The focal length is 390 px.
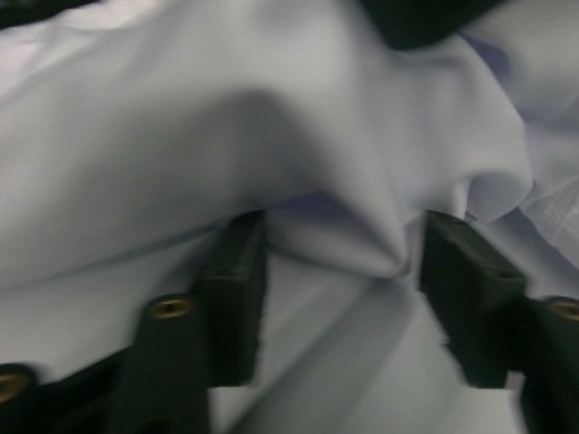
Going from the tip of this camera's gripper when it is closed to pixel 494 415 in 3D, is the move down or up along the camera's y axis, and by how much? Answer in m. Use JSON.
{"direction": "down", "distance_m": 0.043}

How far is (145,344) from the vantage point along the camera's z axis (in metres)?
0.058

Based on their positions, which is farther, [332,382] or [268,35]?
[332,382]

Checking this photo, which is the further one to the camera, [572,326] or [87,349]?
[87,349]

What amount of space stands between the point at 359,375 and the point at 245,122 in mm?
70

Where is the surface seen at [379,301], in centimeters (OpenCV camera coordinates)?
(2.2, 2.0, 9.4)

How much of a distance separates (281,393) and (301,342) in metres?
0.019

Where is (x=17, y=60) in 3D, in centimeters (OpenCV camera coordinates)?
(-9.9, -5.7, 14.8)

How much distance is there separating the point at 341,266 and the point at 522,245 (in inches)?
2.57

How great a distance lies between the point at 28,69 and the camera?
0.475 ft

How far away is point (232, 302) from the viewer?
6.8 cm

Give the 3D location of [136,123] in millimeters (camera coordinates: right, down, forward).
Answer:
(-31, -19, 83)

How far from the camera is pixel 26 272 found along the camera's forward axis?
90 millimetres

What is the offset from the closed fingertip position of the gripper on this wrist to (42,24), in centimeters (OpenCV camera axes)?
(-11.2, -8.3, 4.5)

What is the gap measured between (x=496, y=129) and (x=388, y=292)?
0.150ft

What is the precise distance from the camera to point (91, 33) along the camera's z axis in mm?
157

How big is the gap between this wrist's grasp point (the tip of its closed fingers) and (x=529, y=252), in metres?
0.058

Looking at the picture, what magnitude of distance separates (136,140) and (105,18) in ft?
0.363

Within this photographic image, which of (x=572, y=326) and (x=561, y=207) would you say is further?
(x=561, y=207)

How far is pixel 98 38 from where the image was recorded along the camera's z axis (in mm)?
154

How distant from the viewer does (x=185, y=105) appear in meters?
0.080

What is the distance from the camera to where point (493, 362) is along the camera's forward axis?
0.226 feet

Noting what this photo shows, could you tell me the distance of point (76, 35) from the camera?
156 mm

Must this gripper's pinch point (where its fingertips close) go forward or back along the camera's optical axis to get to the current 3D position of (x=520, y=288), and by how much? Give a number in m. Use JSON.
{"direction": "back", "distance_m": 0.044}
